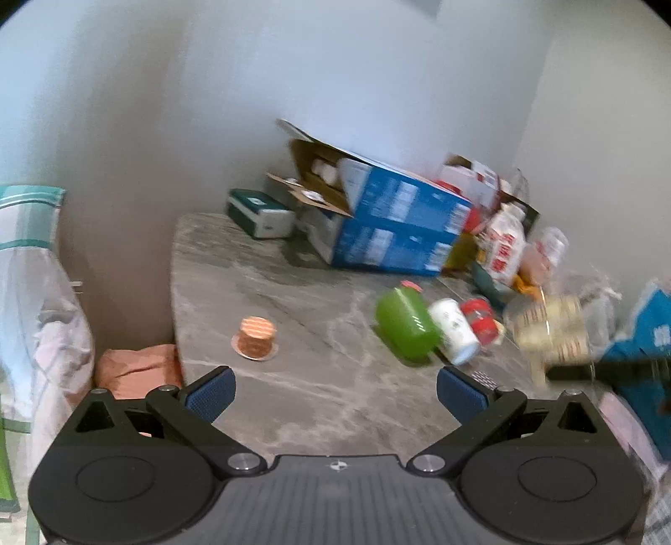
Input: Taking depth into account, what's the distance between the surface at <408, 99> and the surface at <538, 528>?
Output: 901mm
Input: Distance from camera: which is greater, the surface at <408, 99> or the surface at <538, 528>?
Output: the surface at <408, 99>
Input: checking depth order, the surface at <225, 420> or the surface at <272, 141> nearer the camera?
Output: the surface at <225, 420>
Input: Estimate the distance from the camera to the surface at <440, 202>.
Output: 606mm
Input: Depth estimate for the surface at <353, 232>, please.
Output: 560mm
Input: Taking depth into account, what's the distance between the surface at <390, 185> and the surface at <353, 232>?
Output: 109mm
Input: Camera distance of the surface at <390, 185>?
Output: 527mm
